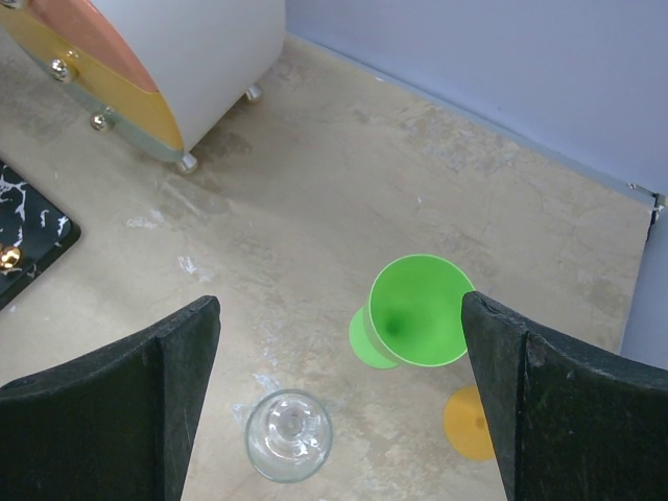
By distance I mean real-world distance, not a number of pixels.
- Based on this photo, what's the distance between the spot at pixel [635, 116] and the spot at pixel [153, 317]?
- Somewhere around 0.602 metres.
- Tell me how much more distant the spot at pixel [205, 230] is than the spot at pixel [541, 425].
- Close to 0.382 metres.
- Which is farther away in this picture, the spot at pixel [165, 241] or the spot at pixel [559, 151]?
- The spot at pixel [559, 151] is the farther one.
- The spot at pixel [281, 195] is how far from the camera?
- It's about 0.495 metres away.
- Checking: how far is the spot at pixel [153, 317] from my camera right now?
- Roughly 0.438 metres.
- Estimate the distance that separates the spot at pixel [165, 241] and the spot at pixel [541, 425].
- 0.450 metres or so.
